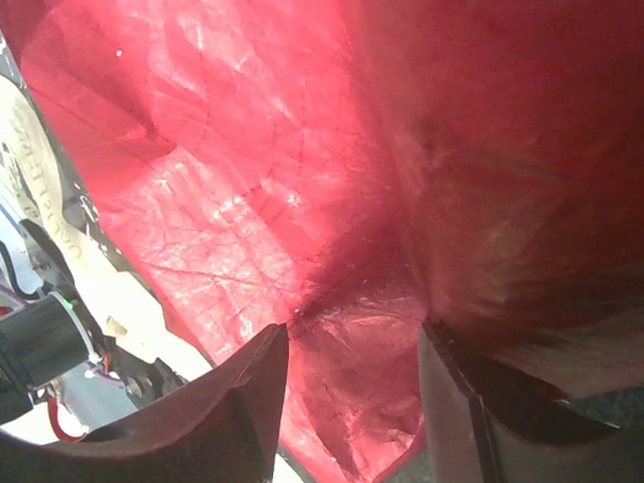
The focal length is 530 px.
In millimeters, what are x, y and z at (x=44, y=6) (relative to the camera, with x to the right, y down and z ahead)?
(-87, -74, 176)

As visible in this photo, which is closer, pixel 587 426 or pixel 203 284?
pixel 587 426

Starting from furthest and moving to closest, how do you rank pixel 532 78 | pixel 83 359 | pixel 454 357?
pixel 83 359, pixel 454 357, pixel 532 78

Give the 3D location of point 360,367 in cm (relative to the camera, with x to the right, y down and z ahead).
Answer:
(1.2, 3.8, 15.6)

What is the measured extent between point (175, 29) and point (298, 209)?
60 millimetres

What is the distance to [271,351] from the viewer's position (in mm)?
124

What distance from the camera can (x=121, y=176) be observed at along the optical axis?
7.27 inches

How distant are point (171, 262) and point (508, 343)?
116 mm

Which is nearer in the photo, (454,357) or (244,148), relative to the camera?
(454,357)

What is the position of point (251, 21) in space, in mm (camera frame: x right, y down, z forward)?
(-17, -54, 134)

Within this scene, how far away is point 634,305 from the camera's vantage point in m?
0.094

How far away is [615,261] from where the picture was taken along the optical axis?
0.091 meters

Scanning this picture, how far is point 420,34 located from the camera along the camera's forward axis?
0.094 meters

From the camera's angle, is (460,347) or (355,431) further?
(355,431)

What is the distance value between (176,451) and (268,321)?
107 millimetres

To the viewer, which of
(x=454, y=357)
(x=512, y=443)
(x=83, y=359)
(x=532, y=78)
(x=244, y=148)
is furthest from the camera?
(x=83, y=359)

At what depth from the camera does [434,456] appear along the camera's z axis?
0.401ft

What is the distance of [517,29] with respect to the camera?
3.22 inches

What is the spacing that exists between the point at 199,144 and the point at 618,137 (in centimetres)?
11.9

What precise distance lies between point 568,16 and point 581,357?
70mm

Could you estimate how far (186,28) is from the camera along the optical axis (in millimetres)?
149

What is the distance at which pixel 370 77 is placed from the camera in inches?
4.46

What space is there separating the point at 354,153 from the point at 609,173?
0.201ft
